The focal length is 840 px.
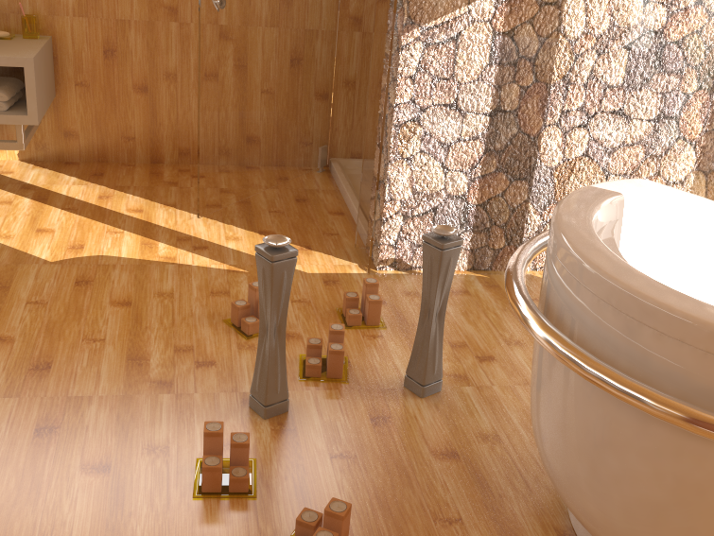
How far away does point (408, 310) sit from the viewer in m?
2.78

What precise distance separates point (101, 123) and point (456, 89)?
1.84 m

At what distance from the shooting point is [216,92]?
318 cm

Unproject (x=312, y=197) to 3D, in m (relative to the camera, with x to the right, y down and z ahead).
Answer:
(-0.20, -0.31, 3.72)

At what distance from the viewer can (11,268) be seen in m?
2.81

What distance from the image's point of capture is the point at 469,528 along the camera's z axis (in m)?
1.83

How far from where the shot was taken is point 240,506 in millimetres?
1833

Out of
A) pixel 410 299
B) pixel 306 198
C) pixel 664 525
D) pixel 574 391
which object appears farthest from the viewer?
pixel 306 198

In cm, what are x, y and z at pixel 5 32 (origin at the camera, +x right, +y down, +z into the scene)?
(-149, -99, 351)

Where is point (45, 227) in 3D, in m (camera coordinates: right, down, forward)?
(-1.18, -0.15, 3.16)

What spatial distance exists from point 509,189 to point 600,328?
1582 mm

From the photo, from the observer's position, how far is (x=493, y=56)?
9.06ft

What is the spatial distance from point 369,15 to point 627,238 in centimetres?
232

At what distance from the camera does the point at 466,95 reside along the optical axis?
280cm

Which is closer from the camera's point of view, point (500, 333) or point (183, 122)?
point (500, 333)

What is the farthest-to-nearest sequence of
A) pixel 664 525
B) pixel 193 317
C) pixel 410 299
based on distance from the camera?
1. pixel 410 299
2. pixel 193 317
3. pixel 664 525

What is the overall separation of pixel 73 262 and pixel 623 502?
2.07 meters

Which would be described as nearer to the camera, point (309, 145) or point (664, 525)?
point (664, 525)

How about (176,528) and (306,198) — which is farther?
(306,198)

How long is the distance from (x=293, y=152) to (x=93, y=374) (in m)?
1.79

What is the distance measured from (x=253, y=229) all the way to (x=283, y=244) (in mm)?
1340

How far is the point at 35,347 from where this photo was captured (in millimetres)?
2360

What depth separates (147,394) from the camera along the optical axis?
219 centimetres
